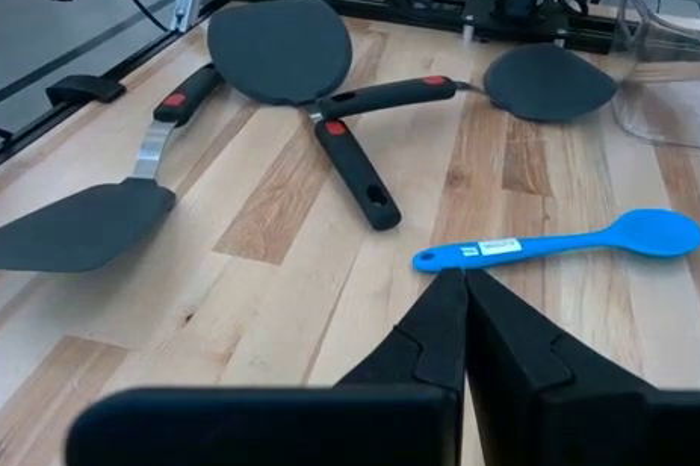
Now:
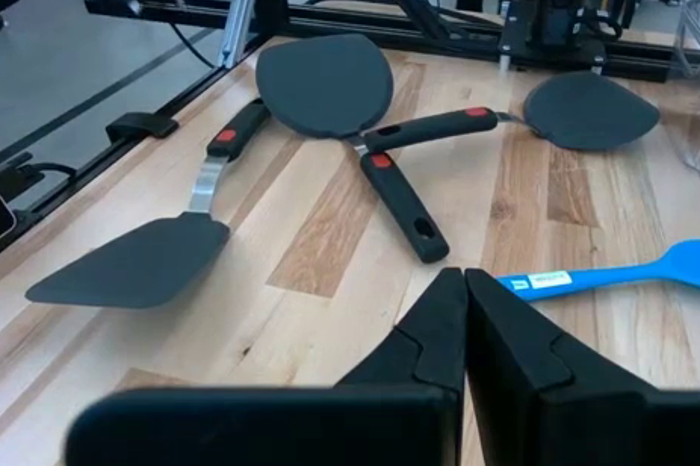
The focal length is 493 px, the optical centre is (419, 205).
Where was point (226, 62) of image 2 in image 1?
[179, 26]
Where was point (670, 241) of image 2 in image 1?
[620, 210]
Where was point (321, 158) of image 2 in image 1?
[275, 125]
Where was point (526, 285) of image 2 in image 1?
[476, 251]
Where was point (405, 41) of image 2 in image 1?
[368, 9]
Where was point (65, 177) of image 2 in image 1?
[0, 141]
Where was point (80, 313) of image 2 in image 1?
[12, 280]
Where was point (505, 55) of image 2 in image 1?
[469, 25]
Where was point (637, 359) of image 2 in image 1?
[582, 324]
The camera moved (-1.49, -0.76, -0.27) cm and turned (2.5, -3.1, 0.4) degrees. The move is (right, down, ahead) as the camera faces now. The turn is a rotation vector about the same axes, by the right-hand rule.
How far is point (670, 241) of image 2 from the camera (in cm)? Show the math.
Same point in image 1: (620, 210)
Lens distortion: small
With the camera's turn undone = (620, 210) rotated by (-2.5, 3.1, -0.4) degrees = (652, 230)
Parallax in x = 652 - 670 = -18 px
Pixels from centre = 652 - 419 = 233 px
Depth = (focal length * move right - pixels from centre * move ahead) / parallax = (493 * (-1.49) - 233 * (-0.27)) / (-18) = (-734.57 - (-62.91)) / (-18) = -671.66 / (-18) = 37.3 cm
